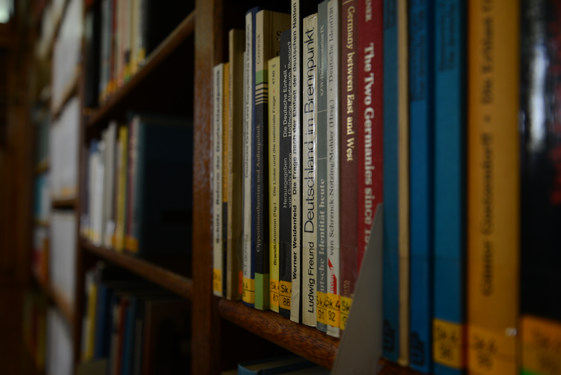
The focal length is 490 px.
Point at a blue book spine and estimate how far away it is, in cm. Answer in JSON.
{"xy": [253, 146], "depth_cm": 38.3}
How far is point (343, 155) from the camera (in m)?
0.304
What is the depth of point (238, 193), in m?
0.408
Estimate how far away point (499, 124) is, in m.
0.239
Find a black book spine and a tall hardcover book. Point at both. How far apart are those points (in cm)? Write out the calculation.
Black book spine: at (285, 178), depth ≈ 35.0 cm
Tall hardcover book: at (310, 168), depth ≈ 32.7 cm
Offset across the image ≈ 1.7 cm
Depth offset = 35.0 − 32.7 = 2.3 cm
Total distance = √(offset across the image² + depth offset²) = √(1.7² + 2.3²) = 2.9 cm
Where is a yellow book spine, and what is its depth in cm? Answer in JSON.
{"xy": [274, 179], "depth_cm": 36.4}
